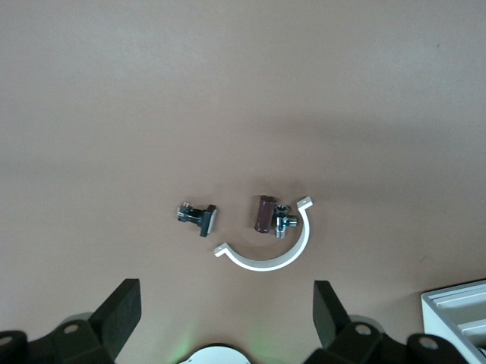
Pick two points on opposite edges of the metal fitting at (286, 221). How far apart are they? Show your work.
Real size ≈ 3.8 cm
Edge pixels: (276, 221), (297, 221)
Apparent size = 297 - 276 = 21 px
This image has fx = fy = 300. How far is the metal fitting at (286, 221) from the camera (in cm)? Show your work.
Distance from the camera = focal length · real size / apparent size = 300 · 3.8 / 21 = 54.3 cm
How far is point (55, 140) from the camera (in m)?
0.48
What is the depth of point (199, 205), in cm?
52.5
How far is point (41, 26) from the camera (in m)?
0.43
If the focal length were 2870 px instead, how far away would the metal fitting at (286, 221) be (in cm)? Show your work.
Distance from the camera = focal length · real size / apparent size = 2870 · 3.8 / 21 = 519.3 cm
